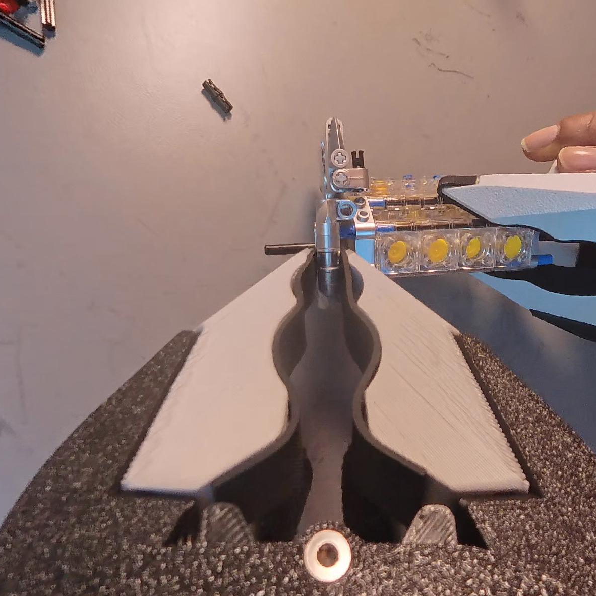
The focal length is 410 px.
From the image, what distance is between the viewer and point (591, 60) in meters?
0.31

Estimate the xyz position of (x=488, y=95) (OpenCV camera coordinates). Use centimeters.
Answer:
(12.9, -13.5, 26.1)

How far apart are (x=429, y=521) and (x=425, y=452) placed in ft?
0.04

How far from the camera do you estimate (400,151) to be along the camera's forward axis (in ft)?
0.75

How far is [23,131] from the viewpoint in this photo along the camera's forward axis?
0.17m

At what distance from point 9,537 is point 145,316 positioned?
114 mm

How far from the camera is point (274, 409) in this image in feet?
0.26

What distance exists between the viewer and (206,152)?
191 millimetres

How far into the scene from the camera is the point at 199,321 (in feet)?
0.58

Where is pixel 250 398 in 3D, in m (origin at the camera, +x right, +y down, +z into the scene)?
(-0.009, 0.020, 0.081)

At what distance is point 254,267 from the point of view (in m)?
0.19

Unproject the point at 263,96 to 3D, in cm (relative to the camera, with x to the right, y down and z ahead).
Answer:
(-1.6, -10.1, 20.5)

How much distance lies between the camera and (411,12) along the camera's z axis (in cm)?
24.9

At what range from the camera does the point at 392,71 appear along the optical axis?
0.24 meters
